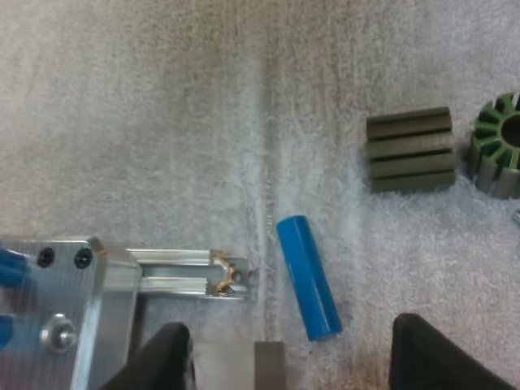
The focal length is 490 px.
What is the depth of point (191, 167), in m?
0.312
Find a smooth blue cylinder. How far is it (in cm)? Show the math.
Pixel: (322, 321)
Endpoints: (291, 216), (326, 336)
Span in the image = sqrt((326 - 291)^2 + (336 - 216)^2) = 125 px
Actual span ≈ 6.5 cm
Distance = focal length * actual span / span in the image = 490 * 6.5 / 125 = 25.5 cm
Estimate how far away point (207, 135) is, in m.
0.316
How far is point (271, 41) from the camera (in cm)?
32.5
